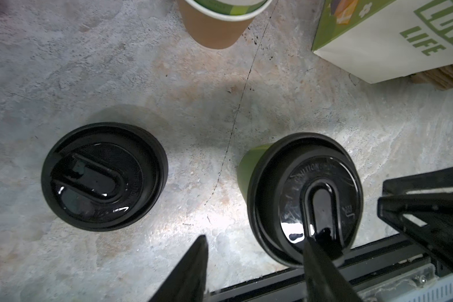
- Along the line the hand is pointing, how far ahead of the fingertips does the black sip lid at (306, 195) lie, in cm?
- about 3.1 centimetres
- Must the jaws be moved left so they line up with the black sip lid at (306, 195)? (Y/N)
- N
